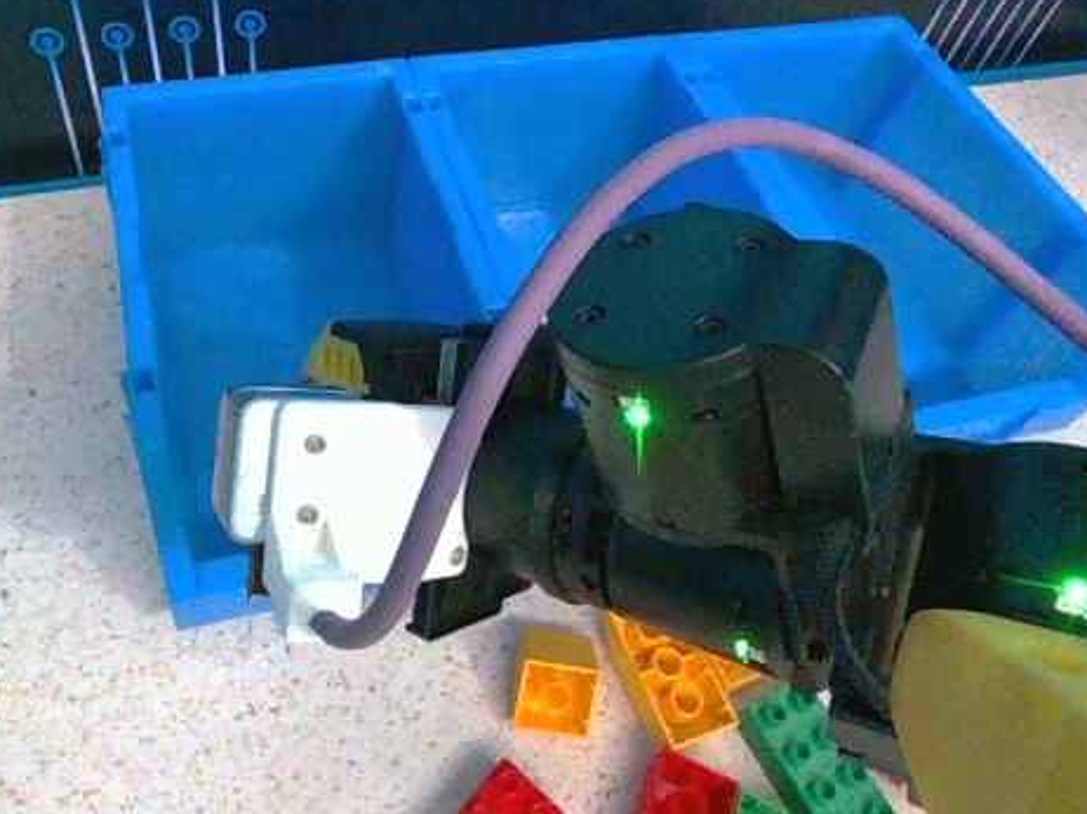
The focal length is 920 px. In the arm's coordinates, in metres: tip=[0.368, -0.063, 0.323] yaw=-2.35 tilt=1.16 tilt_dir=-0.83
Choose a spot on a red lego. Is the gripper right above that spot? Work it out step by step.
Red lego: at (685, 812)
Where the gripper would land: below the picture
Offset right in the picture: about 0.133 m
Offset up in the picture: about 0.046 m
Picture right, in the arm's axes = (cos(yaw), sin(yaw)) = (cos(-2.35), sin(-2.35)) = (-0.703, -0.711)
Picture up, in the arm's axes = (-sin(yaw), cos(yaw)) = (0.711, -0.703)
Move = offset right * picture right + offset up * picture up = 0.133 * (-0.703, -0.711) + 0.046 * (0.711, -0.703) = (-0.061, -0.127) m
Target = tip + move = (0.368, -0.063) + (-0.061, -0.127) = (0.307, -0.190) m
Length of the move = sqrt((-0.061)^2 + (-0.127)^2) = 0.141 m
Lined up (within 0.02 m)? 0.141 >= 0.02, so no
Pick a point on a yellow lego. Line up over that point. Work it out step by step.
Yellow lego: at (554, 664)
Where the gripper would land: below the picture
Offset right in the picture: about 0.081 m
Offset up in the picture: about 0.097 m
Picture right, in the arm's axes = (cos(yaw), sin(yaw)) = (cos(-2.35), sin(-2.35)) = (-0.703, -0.711)
Picture up, in the arm's axes = (-sin(yaw), cos(yaw)) = (0.711, -0.703)
Move = offset right * picture right + offset up * picture up = 0.081 * (-0.703, -0.711) + 0.097 * (0.711, -0.703) = (0.012, -0.126) m
Target = tip + move = (0.368, -0.063) + (0.012, -0.126) = (0.380, -0.189) m
Length of the move = sqrt(0.012^2 + (-0.126)^2) = 0.127 m
Lined up before moving (within 0.02 m)? 0.127 >= 0.02, so no
